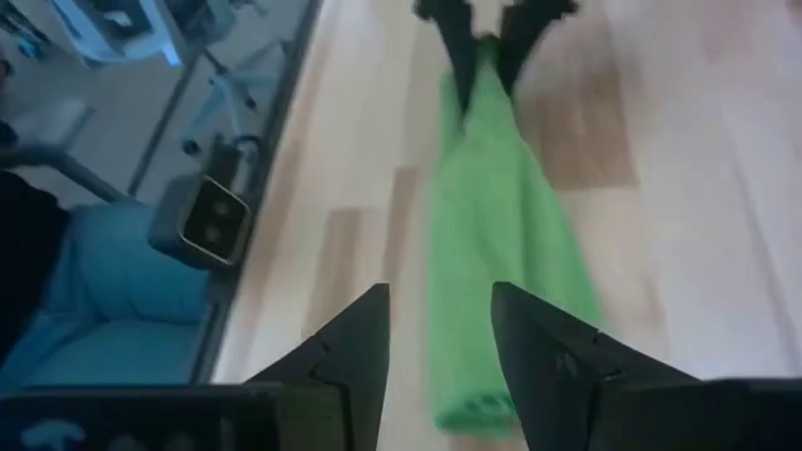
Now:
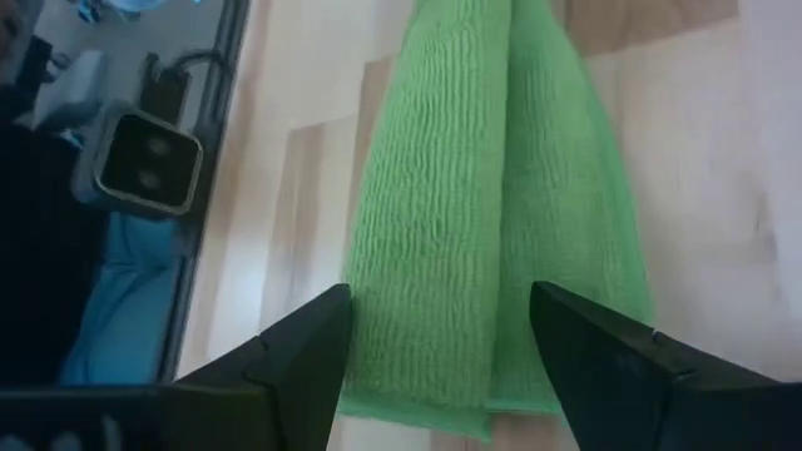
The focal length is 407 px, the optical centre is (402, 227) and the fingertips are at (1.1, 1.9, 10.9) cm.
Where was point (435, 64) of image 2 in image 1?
[477, 182]
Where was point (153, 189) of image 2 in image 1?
[213, 242]
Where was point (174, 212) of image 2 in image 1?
[225, 262]
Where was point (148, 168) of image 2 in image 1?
[212, 225]
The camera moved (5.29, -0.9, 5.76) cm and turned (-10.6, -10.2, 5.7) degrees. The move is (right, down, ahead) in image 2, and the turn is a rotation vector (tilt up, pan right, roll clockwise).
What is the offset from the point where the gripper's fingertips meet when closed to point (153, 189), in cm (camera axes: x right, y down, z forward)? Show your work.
Match in image 1: (213, 242)
Lens distortion: small
Without the rotation = (213, 242) rotated by (10.6, 10.2, -5.7) degrees = (293, 182)
Disparity in x = 293 - 153 = 140 px
Pixels from centre = 293 - 402 = -109 px
Depth = (focal length * move right - pixels from centre * move ahead) / disparity = (407 * 5.29 - (-109) * 5.76) / 140 = (2153.03 - (-627.84)) / 140 = 2780.87 / 140 = 19.9 cm
Right of the camera = (x - centre x) * depth / focal length = (153 - 402) * 19.9 / 407 = -12.2 cm
Down from the camera = (y - centre y) * depth / focal length = (189 - 227) * 19.9 / 407 = -1.9 cm
Offset = (right, down, depth) - fingertips = (-12.2, -1.9, 19.9) - (1.1, 1.9, 10.9) = (-13.3, -3.8, 9.0) cm
Would the fingertips close on that exact spot? no
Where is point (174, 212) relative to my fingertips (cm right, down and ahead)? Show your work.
Match in image 1: (225, 262)
Lens distortion: small
Without the rotation = (225, 262) rotated by (10.6, 10.2, -5.7) degrees = (306, 200)
Disparity in x = 306 - 174 = 132 px
Pixels from centre = 306 - 402 = -96 px
Depth = (focal length * move right - pixels from centre * move ahead) / disparity = (407 * 5.29 - (-96) * 5.76) / 132 = (2153.03 - (-552.96)) / 132 = 2705.99 / 132 = 20.5 cm
Right of the camera = (x - centre x) * depth / focal length = (174 - 402) * 20.5 / 407 = -11.5 cm
Down from the camera = (y - centre y) * depth / focal length = (212 - 227) * 20.5 / 407 = -0.8 cm
Offset = (right, down, depth) - fingertips = (-11.5, -0.8, 20.5) - (1.1, 1.9, 10.9) = (-12.6, -2.7, 9.6) cm
Would the fingertips close on that exact spot? no
